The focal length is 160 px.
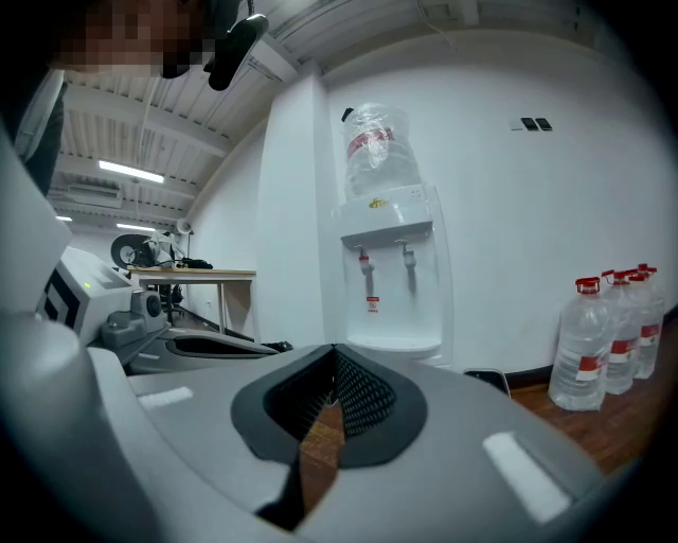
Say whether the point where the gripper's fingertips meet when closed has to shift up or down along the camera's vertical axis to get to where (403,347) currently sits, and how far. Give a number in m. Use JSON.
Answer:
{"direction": "down", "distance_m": 0.130}

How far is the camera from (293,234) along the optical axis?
2.637ft

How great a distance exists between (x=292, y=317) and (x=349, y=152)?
78.2cm

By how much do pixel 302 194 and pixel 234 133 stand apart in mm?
2441

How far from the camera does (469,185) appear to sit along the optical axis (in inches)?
23.53

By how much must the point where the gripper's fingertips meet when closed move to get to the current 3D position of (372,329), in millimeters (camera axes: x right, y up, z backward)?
(98, -117, -310)

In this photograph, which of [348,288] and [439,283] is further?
[348,288]

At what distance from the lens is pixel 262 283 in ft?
3.034

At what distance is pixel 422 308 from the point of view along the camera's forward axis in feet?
1.180

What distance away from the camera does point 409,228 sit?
364mm

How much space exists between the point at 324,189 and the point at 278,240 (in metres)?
0.384

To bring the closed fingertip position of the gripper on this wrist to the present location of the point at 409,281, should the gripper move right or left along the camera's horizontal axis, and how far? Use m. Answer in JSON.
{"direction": "right", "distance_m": 0.183}

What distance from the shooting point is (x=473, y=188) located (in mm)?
590

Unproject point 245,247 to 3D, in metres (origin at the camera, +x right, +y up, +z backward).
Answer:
(-0.962, 0.202, -1.488)

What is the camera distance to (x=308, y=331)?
723mm

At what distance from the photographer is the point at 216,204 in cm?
205.4

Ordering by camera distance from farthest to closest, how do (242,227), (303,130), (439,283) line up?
1. (242,227)
2. (303,130)
3. (439,283)

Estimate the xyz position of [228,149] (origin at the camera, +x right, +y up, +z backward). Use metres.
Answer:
(-1.837, 1.961, -1.955)

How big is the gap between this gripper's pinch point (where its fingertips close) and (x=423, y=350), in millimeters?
314

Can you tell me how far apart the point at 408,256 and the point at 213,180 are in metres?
3.558

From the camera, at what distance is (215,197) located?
2.118m

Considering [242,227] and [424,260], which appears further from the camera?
[242,227]

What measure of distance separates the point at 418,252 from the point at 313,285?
1.612 feet

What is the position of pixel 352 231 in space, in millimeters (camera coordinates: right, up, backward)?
(35, 97, -425)

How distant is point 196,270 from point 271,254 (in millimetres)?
598

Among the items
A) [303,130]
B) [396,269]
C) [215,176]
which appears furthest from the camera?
[215,176]

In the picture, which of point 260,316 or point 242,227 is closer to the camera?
point 260,316
